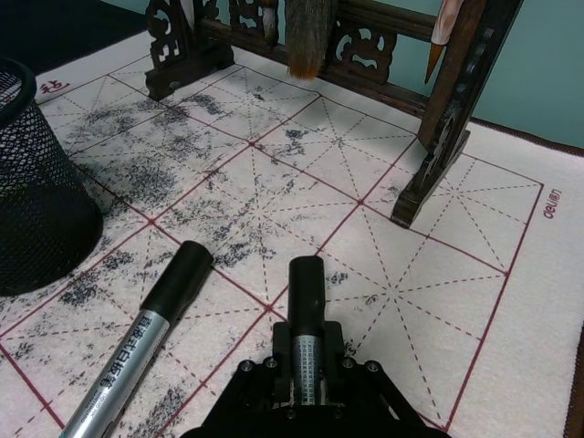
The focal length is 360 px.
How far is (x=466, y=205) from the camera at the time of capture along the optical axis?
0.249 m

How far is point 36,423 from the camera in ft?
0.523

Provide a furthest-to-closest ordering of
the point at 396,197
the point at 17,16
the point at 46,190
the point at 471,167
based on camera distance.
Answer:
the point at 17,16 → the point at 471,167 → the point at 396,197 → the point at 46,190

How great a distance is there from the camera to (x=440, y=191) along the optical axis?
25.9 centimetres

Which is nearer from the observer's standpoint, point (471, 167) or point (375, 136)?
point (471, 167)

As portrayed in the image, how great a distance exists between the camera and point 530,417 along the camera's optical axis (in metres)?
0.162

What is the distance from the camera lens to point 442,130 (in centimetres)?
19.9

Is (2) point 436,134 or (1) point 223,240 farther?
(1) point 223,240

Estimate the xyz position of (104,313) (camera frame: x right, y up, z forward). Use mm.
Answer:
(-101, -52, 195)

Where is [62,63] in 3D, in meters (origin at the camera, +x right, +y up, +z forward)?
(-0.244, 0.167, 0.382)

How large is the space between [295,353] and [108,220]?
160 mm

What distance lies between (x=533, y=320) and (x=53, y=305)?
0.263 meters

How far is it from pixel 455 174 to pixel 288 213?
13.3 centimetres

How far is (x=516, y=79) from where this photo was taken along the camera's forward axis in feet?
0.948

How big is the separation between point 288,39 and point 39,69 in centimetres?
29.9

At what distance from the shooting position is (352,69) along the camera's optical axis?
248 mm

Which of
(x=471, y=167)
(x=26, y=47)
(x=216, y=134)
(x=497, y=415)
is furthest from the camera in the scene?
(x=26, y=47)

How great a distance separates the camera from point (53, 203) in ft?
0.618

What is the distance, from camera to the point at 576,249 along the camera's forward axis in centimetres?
22.4

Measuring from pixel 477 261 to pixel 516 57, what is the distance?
0.582 feet

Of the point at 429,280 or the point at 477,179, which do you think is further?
the point at 477,179

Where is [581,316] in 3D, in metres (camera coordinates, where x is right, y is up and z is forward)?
(0.159, -0.053, 0.194)

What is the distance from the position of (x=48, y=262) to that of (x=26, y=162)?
0.060m
